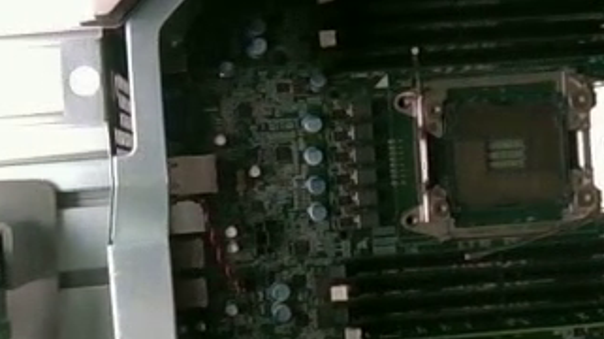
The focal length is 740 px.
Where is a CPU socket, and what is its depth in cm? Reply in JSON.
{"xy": [503, 140], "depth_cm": 35.1}
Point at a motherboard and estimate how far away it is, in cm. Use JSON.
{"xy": [486, 225], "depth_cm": 35.2}
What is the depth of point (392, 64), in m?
0.35
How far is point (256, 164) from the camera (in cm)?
35.0
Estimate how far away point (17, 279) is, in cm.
33.5
